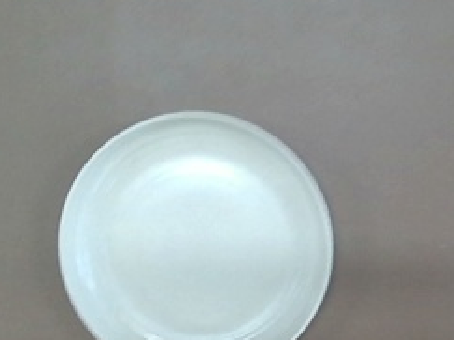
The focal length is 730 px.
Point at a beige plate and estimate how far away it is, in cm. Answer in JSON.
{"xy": [195, 247], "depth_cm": 54.7}
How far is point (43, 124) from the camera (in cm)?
53.1
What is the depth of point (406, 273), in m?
0.56
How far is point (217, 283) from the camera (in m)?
0.55
